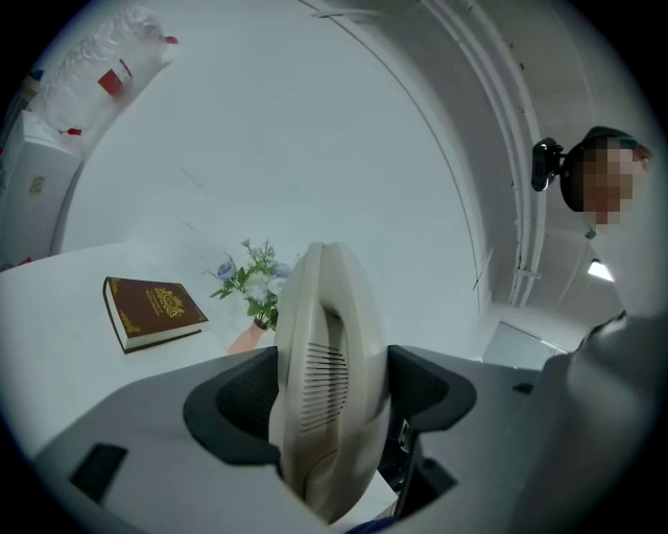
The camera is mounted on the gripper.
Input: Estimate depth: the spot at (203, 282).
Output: Maybe 422 mm.
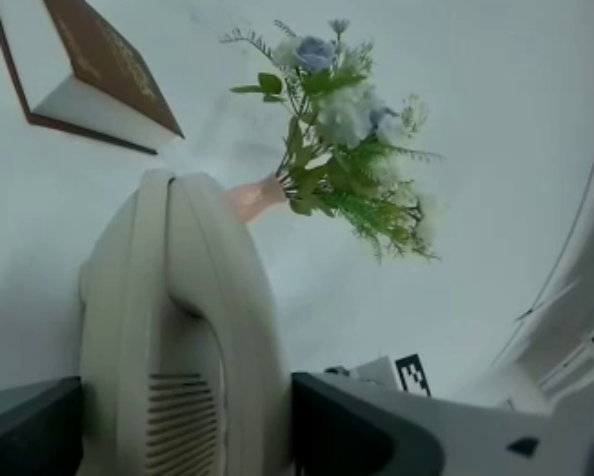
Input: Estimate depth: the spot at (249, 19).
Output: Maybe 355 mm.
